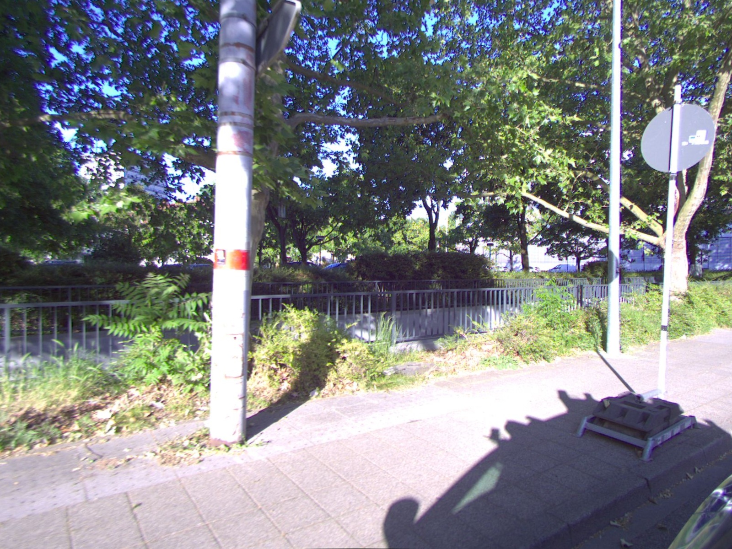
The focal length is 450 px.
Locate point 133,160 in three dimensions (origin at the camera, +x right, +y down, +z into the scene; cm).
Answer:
(-273, -129, 529)

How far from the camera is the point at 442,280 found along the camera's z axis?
53.2 feet

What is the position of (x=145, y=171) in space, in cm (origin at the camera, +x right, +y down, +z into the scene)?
(-286, -128, 582)

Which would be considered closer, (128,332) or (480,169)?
(128,332)

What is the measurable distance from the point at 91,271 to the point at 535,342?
8919 mm

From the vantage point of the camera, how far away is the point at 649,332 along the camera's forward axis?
8913mm

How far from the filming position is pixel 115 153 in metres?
5.03

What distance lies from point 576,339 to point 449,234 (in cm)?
3020

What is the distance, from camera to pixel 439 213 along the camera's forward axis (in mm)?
22300

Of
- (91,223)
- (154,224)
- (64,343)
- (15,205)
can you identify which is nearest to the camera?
(64,343)

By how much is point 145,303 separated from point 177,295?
36 centimetres

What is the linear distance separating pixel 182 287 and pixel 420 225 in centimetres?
4384

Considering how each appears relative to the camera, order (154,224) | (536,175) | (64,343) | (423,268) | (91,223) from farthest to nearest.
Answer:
(423,268) → (154,224) → (91,223) → (536,175) → (64,343)

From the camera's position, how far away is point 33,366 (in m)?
8.27

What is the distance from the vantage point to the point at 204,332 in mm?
10055

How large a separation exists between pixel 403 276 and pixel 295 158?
407 inches

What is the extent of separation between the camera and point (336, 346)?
478 inches

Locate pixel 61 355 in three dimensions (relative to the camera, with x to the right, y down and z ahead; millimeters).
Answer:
(-5772, 1467, 8542)

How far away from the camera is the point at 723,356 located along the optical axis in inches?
289

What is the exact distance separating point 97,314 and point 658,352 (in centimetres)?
796

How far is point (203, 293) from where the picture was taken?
35.8 feet

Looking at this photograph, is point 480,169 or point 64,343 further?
point 480,169

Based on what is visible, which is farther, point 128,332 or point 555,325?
point 555,325
